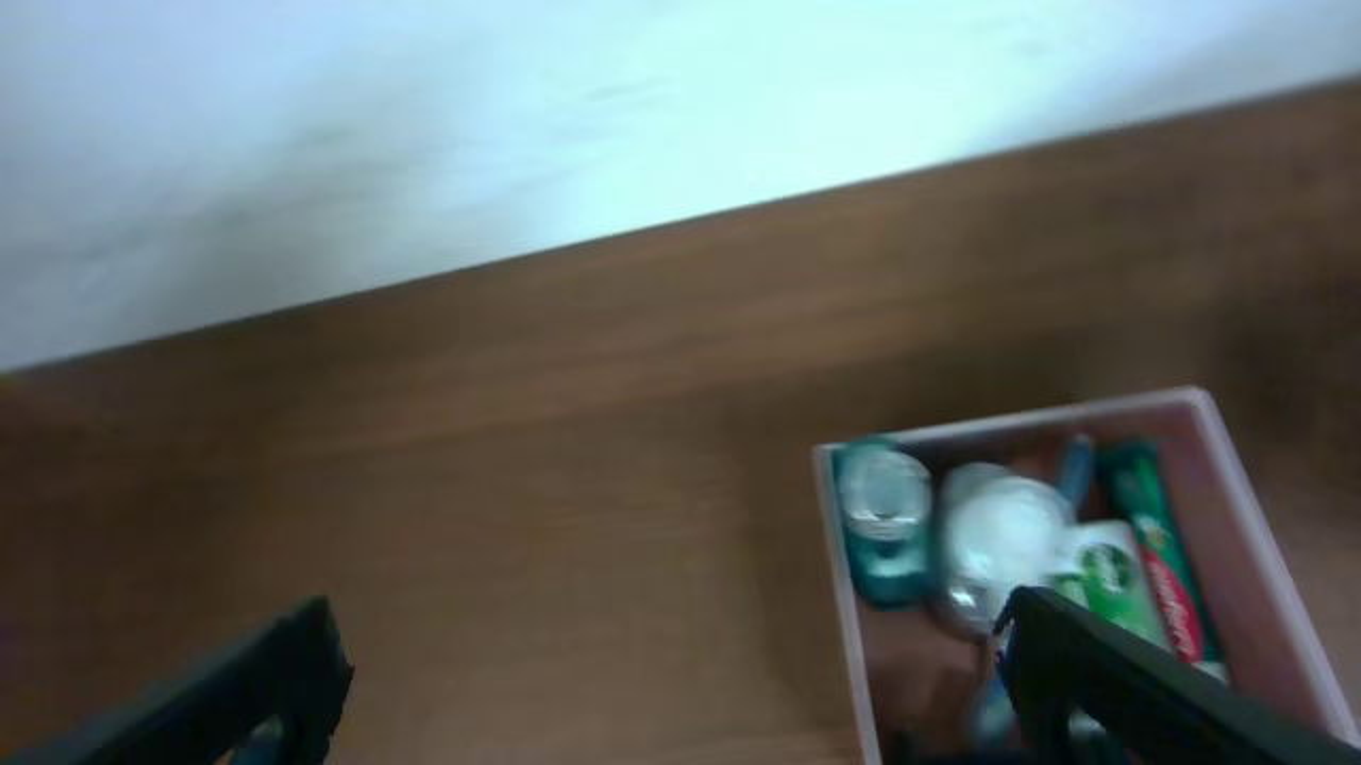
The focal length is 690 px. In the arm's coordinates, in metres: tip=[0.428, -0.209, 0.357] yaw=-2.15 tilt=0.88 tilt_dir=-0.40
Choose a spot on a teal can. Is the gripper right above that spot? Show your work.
Teal can: pixel (879, 519)
Spot straight below the gripper: (804, 671)
Error right in the picture: about 0.043 m
Error up in the picture: about 0.055 m
Picture right, in the arm's axes = (cos(yaw), sin(yaw)) = (cos(-2.15), sin(-2.15)) = (-0.547, -0.837)
Picture up, in the arm's axes = (-sin(yaw), cos(yaw)) = (0.837, -0.547)
Move = error right * picture right + error up * picture up = 0.043 * (-0.547, -0.837) + 0.055 * (0.837, -0.547) = (0.023, -0.066) m
New position = tip + move = (0.428, -0.209) + (0.023, -0.066) = (0.451, -0.275) m
Distance to move = sqrt(0.023^2 + (-0.066)^2) = 0.070 m
Lined up (within 0.02 m)? 0.070 >= 0.02, so no
